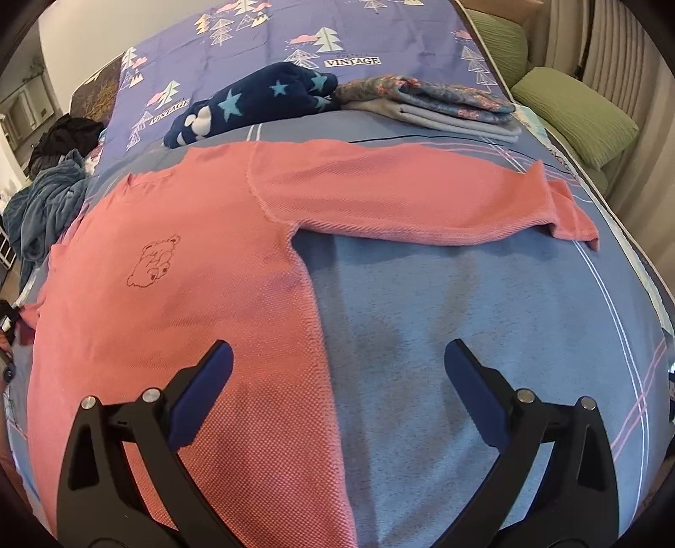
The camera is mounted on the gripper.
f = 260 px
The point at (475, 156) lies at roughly 24.0cm from the camera.
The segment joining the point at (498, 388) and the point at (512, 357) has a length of 6.8cm.
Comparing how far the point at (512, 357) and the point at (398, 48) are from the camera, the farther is the point at (398, 48).
